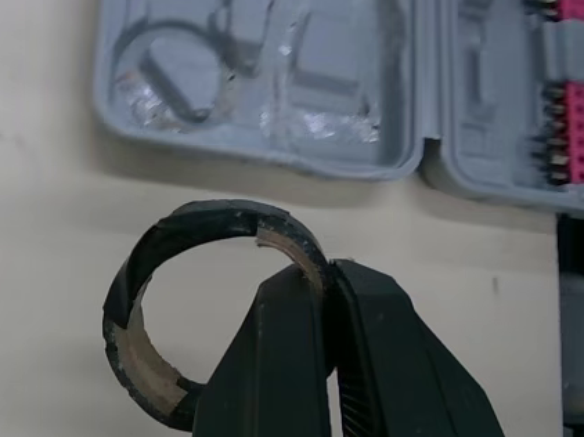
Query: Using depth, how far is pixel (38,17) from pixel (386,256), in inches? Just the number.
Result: 6.1
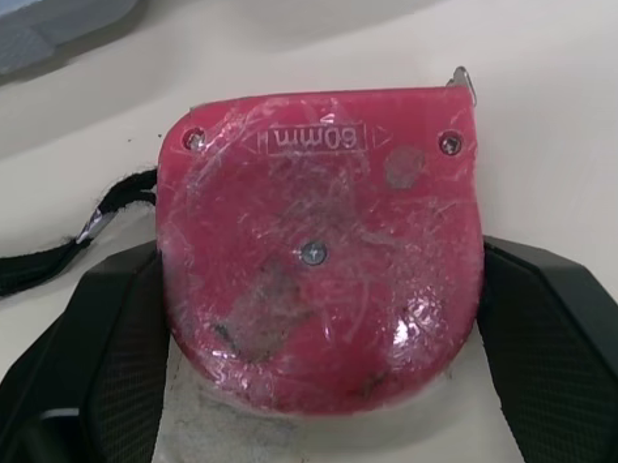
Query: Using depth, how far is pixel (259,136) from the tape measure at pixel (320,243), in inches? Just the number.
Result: 0.8
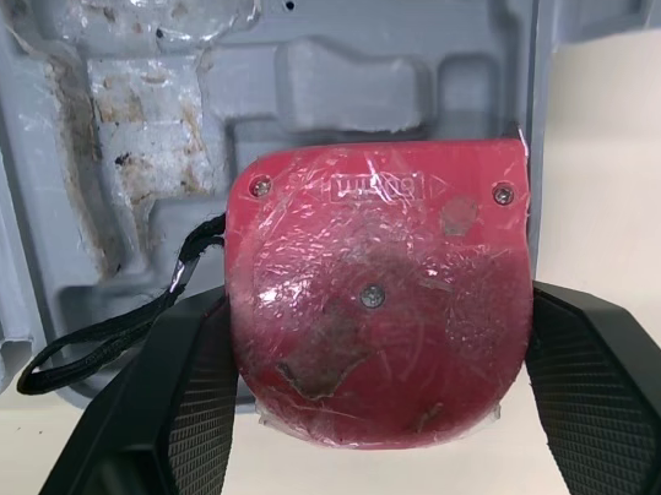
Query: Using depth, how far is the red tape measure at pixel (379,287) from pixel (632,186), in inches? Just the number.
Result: 3.3
